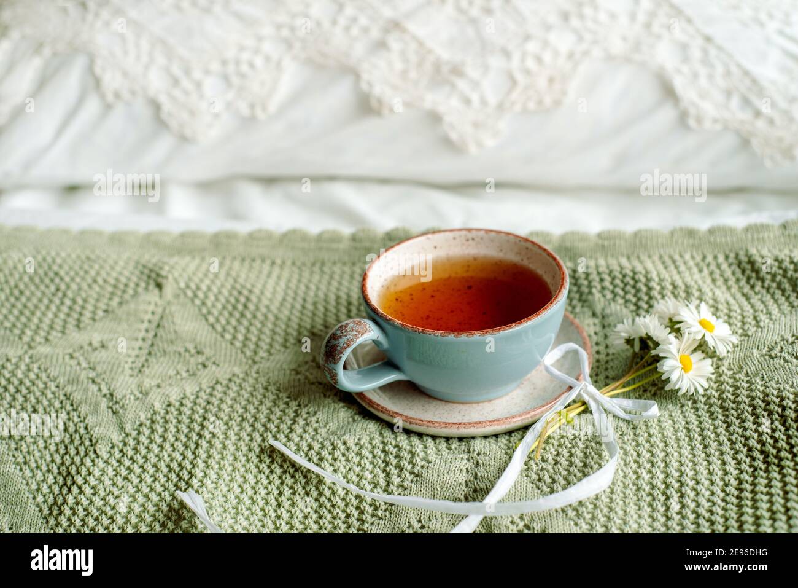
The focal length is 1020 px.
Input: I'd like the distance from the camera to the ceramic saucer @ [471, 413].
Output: ~0.565 meters
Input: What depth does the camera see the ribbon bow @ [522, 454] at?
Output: ~0.537 meters
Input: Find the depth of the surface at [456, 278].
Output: ~0.611 meters
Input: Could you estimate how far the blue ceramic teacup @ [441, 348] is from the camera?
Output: ~0.536 meters
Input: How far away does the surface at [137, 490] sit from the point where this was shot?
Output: ~0.545 meters
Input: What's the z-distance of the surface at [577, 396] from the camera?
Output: ~0.579 meters
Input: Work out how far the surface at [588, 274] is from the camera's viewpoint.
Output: ~0.658 meters
